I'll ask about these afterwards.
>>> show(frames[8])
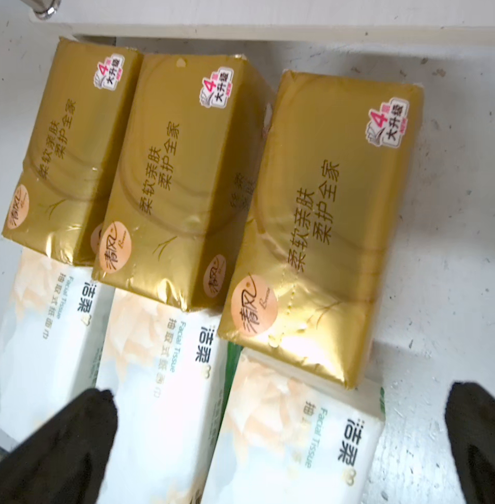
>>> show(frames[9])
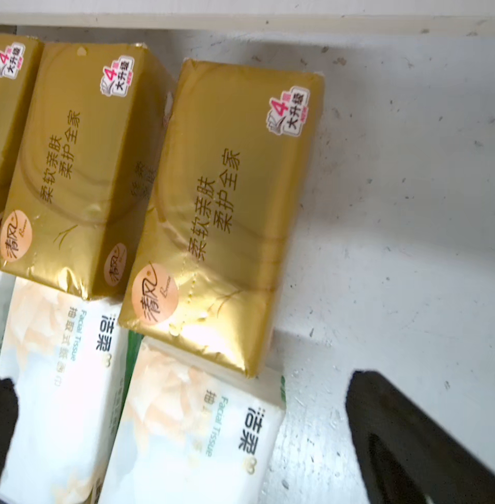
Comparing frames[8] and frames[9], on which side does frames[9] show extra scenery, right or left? right
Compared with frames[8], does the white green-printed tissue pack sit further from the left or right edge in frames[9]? right
